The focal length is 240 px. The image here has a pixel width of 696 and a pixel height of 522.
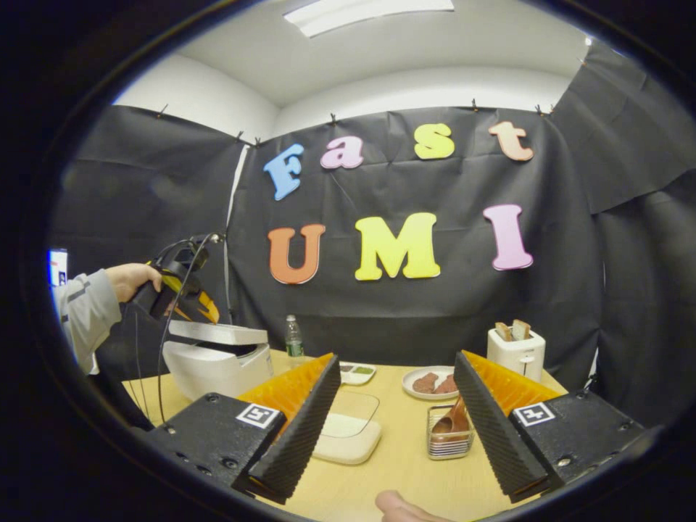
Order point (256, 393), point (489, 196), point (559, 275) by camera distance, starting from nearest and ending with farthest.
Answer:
point (256, 393) → point (559, 275) → point (489, 196)

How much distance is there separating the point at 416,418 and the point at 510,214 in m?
0.903

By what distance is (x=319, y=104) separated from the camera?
5.534 ft

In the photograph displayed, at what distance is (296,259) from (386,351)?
0.630m

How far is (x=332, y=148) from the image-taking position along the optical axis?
1.163 metres

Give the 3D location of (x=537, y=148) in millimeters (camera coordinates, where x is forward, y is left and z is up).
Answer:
(734, -893, 663)

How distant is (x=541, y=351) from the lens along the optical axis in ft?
1.205

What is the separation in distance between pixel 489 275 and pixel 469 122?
93.8 cm

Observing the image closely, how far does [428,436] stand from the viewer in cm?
27.4

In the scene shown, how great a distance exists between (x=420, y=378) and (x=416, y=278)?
1.508 feet

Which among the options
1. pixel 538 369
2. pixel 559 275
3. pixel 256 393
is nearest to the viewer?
pixel 256 393

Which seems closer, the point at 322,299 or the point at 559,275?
the point at 559,275

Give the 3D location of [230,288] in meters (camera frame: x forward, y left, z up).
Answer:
(1.134, 0.641, -0.161)

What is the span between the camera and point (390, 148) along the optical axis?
1.048 metres

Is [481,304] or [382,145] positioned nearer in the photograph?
[481,304]

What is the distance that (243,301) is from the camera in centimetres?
113.6

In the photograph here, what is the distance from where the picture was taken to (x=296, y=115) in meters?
1.771

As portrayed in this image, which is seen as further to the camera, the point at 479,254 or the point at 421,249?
the point at 421,249

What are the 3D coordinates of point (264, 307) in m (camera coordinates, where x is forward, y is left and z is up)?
(1.128, 0.438, -0.260)

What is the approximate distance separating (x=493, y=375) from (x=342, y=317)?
36.77 inches

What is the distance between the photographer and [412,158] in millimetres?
1010

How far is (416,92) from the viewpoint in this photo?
1277 millimetres

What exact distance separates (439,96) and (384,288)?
156.0 centimetres
